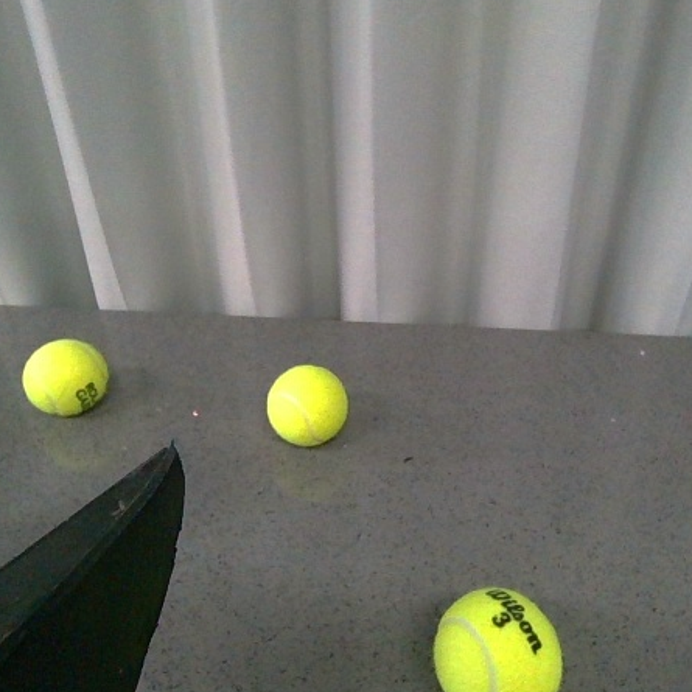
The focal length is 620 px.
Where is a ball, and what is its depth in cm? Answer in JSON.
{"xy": [496, 649], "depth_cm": 30.0}
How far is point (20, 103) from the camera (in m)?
0.634
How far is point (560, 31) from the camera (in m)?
0.548
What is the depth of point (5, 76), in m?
0.622
